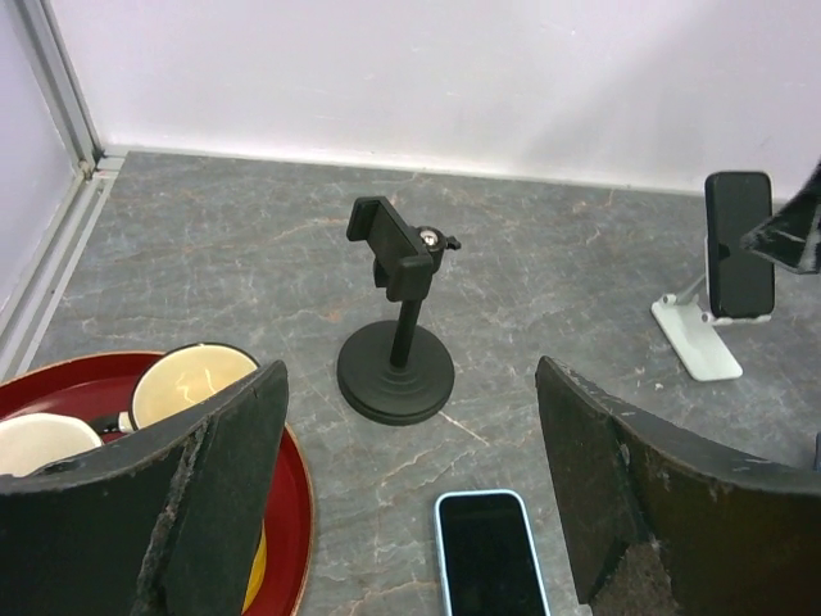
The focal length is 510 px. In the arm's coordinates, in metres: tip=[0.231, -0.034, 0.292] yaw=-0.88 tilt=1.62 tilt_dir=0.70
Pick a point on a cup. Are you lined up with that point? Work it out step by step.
Cup: at (39, 439)
Going straight down, the gripper lands at: (352, 600)
Gap right in the image ≈ -0.194 m
Gap up in the image ≈ 0.053 m
Image right, in the arm's axes = (cos(yaw), sin(yaw)) = (cos(-0.88), sin(-0.88)) = (0.637, -0.771)
Image up, in the arm's axes = (-sin(yaw), cos(yaw)) = (0.771, 0.637)
Move = gap right * image right + gap up * image up = -0.194 * (0.637, -0.771) + 0.053 * (0.771, 0.637) = (-0.083, 0.183) m
New position = tip + move = (0.231, -0.034) + (-0.083, 0.183) = (0.148, 0.149) m
Distance to move = sqrt((-0.083)^2 + 0.183^2) = 0.201 m
Lined up (within 0.02 m)? 0.201 >= 0.02, so no
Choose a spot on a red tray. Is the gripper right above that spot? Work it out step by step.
Red tray: at (90, 385)
Going straight down, the gripper lands at: (352, 600)
Gap right in the image ≈ -0.237 m
Gap up in the image ≈ 0.150 m
Image right, in the arm's axes = (cos(yaw), sin(yaw)) = (cos(-0.88), sin(-0.88)) = (0.637, -0.771)
Image up, in the arm's axes = (-sin(yaw), cos(yaw)) = (0.771, 0.637)
Move = gap right * image right + gap up * image up = -0.237 * (0.637, -0.771) + 0.150 * (0.771, 0.637) = (-0.035, 0.278) m
New position = tip + move = (0.231, -0.034) + (-0.035, 0.278) = (0.196, 0.244) m
Distance to move = sqrt((-0.035)^2 + 0.278^2) = 0.280 m
Lined up (within 0.02 m)? 0.280 >= 0.02, so no
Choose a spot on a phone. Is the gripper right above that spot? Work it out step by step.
Phone: at (489, 565)
Going straight down, the gripper lands at: (352, 600)
Gap right in the image ≈ 0.099 m
Gap up in the image ≈ 0.024 m
Image right, in the arm's axes = (cos(yaw), sin(yaw)) = (cos(-0.88), sin(-0.88)) = (0.637, -0.771)
Image up, in the arm's axes = (-sin(yaw), cos(yaw)) = (0.771, 0.637)
Move = gap right * image right + gap up * image up = 0.099 * (0.637, -0.771) + 0.024 * (0.771, 0.637) = (0.082, -0.061) m
New position = tip + move = (0.231, -0.034) + (0.082, -0.061) = (0.313, -0.095) m
Distance to move = sqrt(0.082^2 + (-0.061)^2) = 0.102 m
Lined up (within 0.02 m)? 0.102 >= 0.02, so no
